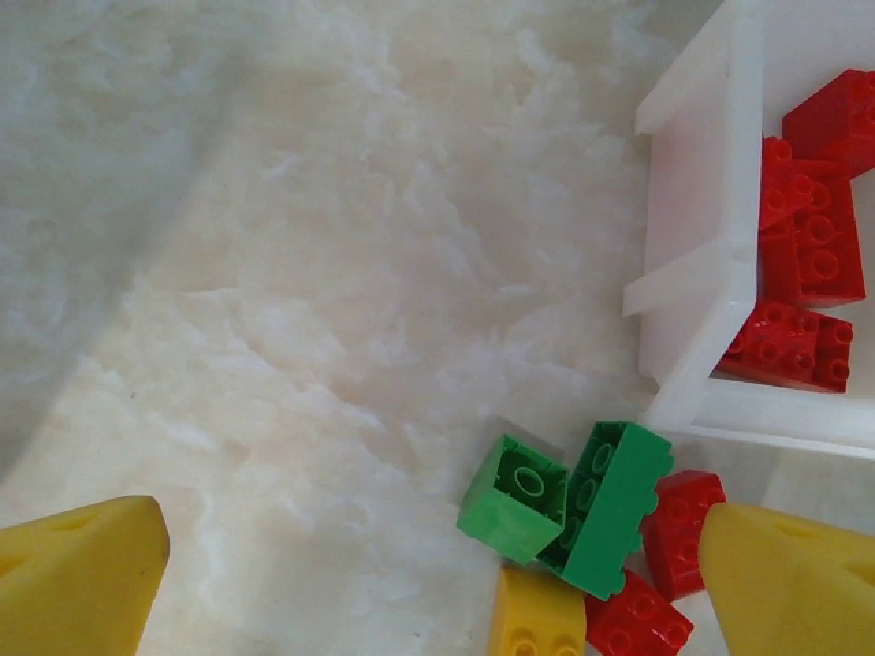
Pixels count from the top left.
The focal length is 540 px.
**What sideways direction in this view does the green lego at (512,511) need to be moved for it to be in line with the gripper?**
left

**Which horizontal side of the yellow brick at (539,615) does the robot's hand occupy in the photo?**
left

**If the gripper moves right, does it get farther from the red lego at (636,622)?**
nope

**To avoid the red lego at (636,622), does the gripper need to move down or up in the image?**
up

